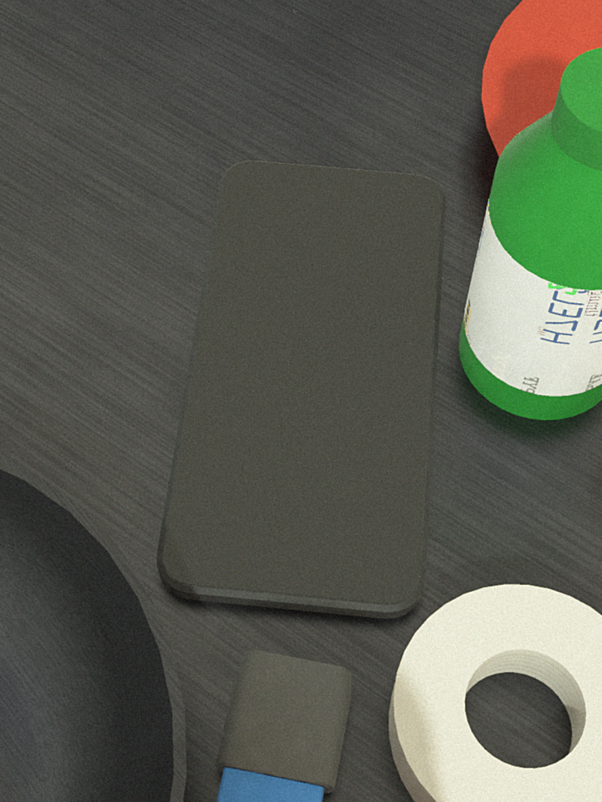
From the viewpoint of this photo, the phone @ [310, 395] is 400 mm away.
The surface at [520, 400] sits 399 mm from the camera.
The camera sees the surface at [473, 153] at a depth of 461 mm.
